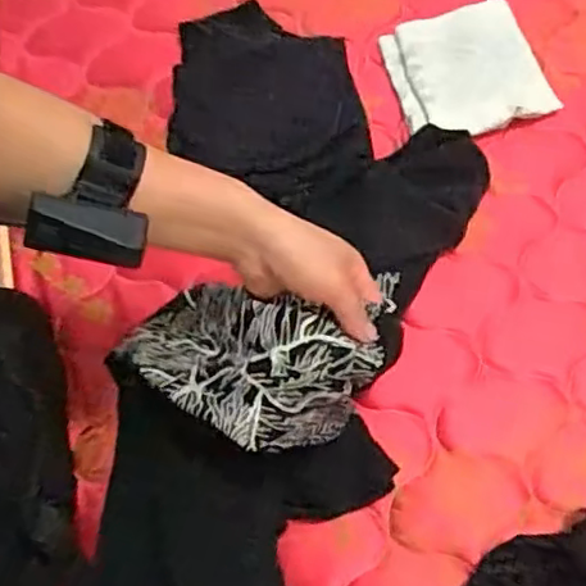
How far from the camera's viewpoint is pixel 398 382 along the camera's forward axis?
704 millimetres

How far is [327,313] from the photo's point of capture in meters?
0.547

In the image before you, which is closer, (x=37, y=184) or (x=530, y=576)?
(x=37, y=184)

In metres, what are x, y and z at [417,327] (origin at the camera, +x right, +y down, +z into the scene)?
(0.118, 0.033, 0.727)

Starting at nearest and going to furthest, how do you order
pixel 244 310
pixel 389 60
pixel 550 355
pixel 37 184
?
pixel 37 184 < pixel 244 310 < pixel 550 355 < pixel 389 60

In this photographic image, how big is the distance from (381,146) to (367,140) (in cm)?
1.7

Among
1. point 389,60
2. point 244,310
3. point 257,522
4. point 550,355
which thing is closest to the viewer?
point 244,310

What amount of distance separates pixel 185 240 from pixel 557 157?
0.461 meters

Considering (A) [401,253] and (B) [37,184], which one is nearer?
(B) [37,184]

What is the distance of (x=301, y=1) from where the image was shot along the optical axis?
2.945 feet

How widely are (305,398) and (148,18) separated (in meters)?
0.537

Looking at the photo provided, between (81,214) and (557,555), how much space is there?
0.455 meters

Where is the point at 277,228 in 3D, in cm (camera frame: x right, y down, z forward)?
(-1.0, -4.3, 51.6)

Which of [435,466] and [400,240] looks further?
[400,240]

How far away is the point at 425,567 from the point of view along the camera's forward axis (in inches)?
25.00

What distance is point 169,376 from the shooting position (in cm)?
60.4

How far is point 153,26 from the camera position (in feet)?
2.857

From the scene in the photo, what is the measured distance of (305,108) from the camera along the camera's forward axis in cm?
82.7

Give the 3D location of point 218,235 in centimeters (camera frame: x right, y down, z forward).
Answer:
(-5.0, -3.9, 51.3)

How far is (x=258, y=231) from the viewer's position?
0.513 meters

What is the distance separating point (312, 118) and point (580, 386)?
1.266 ft

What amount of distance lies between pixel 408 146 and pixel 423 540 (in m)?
0.390

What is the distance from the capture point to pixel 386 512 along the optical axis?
0.654 metres
